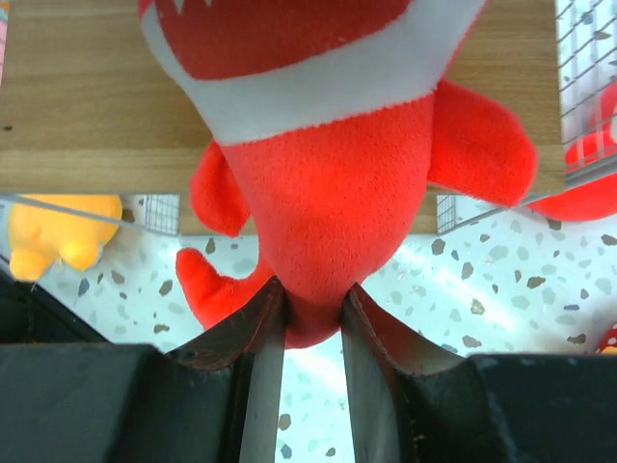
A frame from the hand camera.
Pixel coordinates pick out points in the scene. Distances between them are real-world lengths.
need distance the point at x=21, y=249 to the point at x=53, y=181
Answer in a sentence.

Between the point at x=21, y=249 and the point at x=53, y=181, the distance is 25.1 cm.

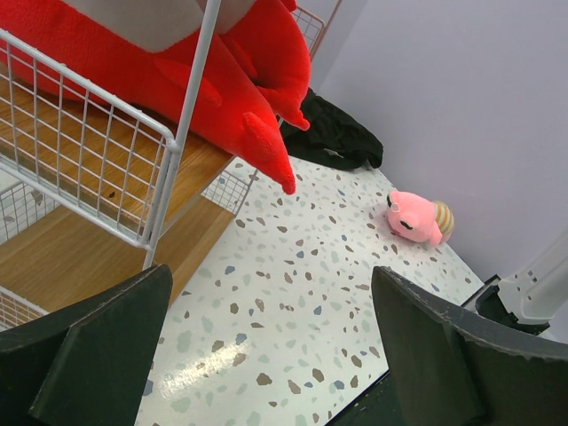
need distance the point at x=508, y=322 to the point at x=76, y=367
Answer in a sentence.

Between the point at x=508, y=322 and the point at x=76, y=367, the distance is 55.9 cm.

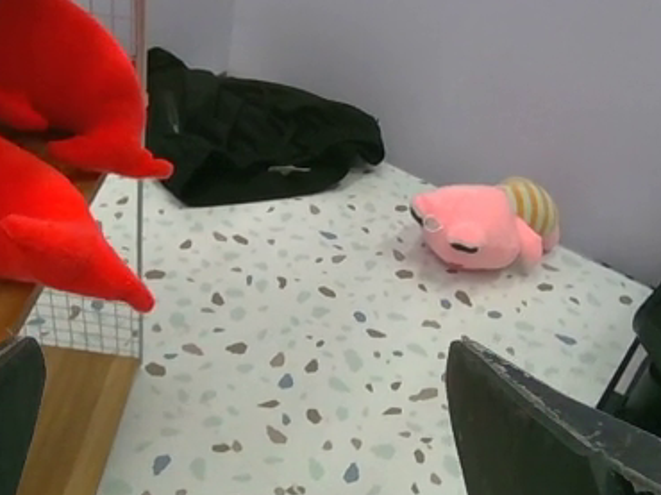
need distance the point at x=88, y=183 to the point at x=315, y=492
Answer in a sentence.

Between the point at x=88, y=183 and the point at x=315, y=492, the distance is 30.0 cm.

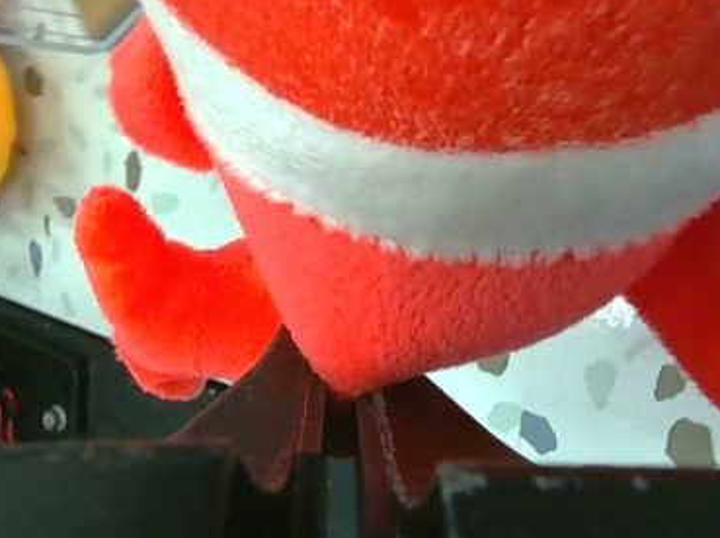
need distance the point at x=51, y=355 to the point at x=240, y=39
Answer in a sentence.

Between the point at x=51, y=355 and the point at x=240, y=39, the distance is 39.8 cm.

